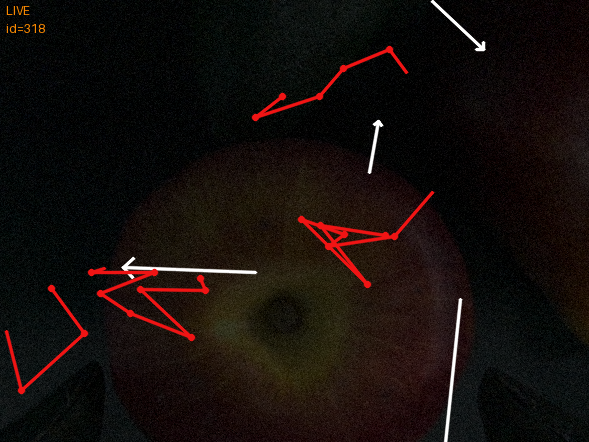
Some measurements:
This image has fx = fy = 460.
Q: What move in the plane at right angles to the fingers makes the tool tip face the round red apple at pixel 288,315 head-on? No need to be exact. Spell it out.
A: zero centimetres to the left, then two centimetres up
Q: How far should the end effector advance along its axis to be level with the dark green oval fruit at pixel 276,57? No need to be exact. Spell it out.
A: four centimetres
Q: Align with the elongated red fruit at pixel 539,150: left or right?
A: right
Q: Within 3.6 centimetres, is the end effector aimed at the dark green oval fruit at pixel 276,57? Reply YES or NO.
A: NO
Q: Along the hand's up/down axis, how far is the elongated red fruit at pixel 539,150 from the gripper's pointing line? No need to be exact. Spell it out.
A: four centimetres up
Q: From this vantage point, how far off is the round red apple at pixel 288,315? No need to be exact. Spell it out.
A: eight centimetres
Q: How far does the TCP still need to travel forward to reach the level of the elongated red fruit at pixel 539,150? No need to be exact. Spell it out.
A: three centimetres
